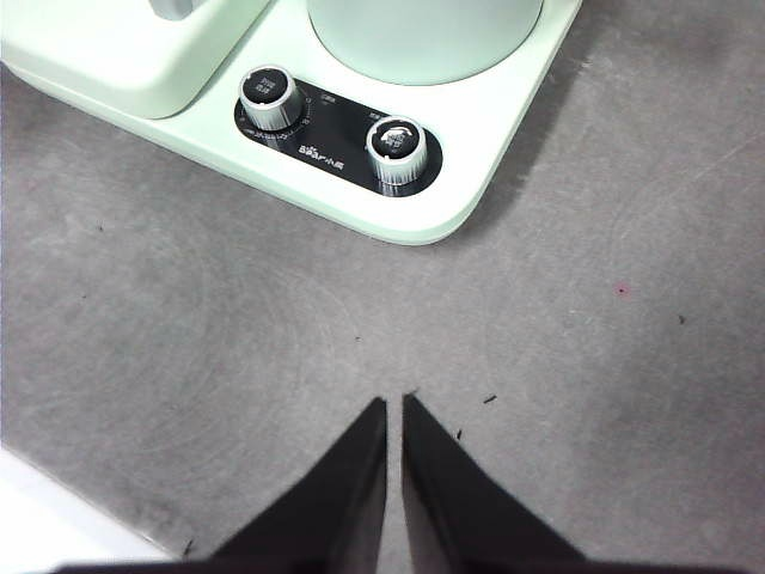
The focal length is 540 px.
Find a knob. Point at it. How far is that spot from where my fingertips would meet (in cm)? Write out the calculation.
Where the fingertips would meet: pixel (396, 414), depth ≈ 12.3 cm
Knob: pixel (269, 95), depth ≈ 31.1 cm
Forward = object depth − fingertip depth = 31.1 − 12.3 = 18.8 cm
Right of the fingertips ≈ -7.1 cm
Down from the fingertips ≈ -13.9 cm
Straight-line distance = √(forward² + right² + down²) = √(18.8² + (-7.1)² + (-13.9)²) = 24.4 cm
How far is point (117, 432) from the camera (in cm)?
32.2
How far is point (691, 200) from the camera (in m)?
0.349
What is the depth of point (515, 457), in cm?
30.0
